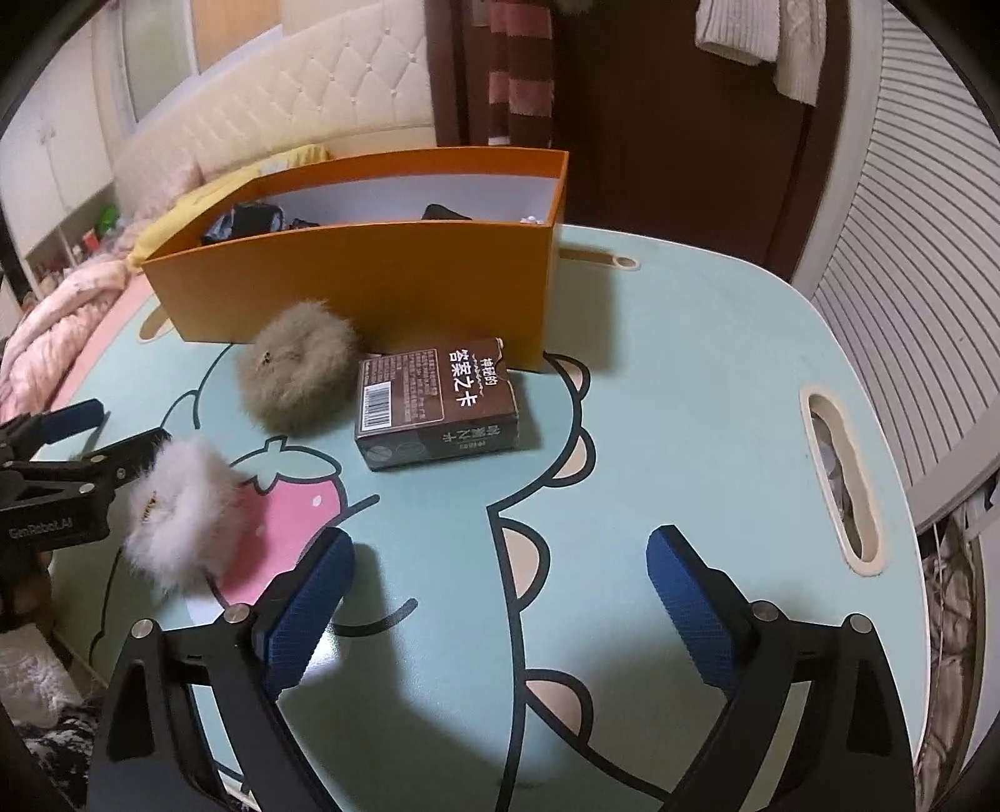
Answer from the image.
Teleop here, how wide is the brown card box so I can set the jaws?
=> 0.054 meters.
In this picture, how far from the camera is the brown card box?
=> 0.128 meters.
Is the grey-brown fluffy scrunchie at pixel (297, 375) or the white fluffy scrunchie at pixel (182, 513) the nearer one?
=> The white fluffy scrunchie.
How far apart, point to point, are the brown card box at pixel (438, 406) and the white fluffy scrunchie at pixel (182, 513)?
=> 0.093 meters.
